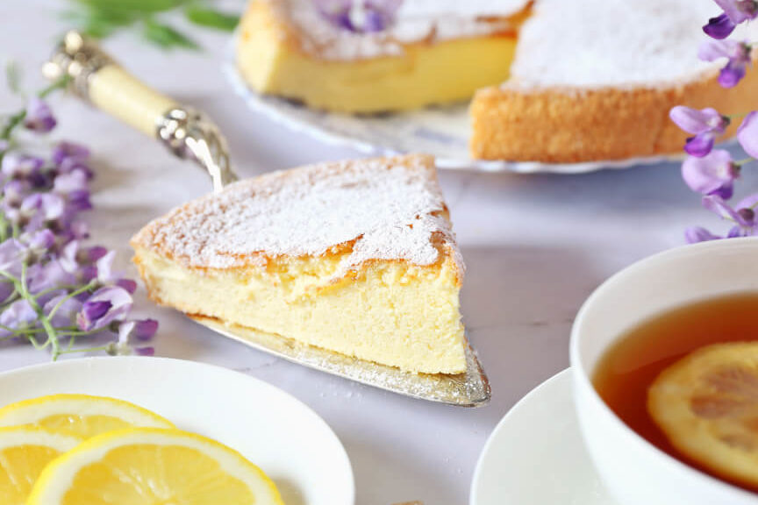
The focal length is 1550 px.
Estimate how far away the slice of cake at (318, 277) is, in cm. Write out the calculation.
Endpoints: (137, 270), (464, 264)
Physical span ≈ 11.1 cm
Span in pixels = √((464 − 137)² + (270 − 264)²) = 327 px
Distance from the camera = focal length × physical span ÷ span in pixels = 1550 × 11.1 ÷ 327 = 52.6 cm
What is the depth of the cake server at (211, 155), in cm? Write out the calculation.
Endpoints: (61, 36), (483, 404)
Physical span ≈ 22.2 cm
Span in pixels = √((483 − 61)² + (404 − 36)²) = 560 px
Distance from the camera = focal length × physical span ÷ span in pixels = 1550 × 22.2 ÷ 560 = 61.4 cm
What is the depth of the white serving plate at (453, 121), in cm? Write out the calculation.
Endpoints: (225, 61), (681, 159)
Physical span ≈ 20.5 cm
Span in pixels = √((681 − 225)² + (159 − 61)²) = 466 px
Distance from the camera = focal length × physical span ÷ span in pixels = 1550 × 20.5 ÷ 466 = 68.2 cm
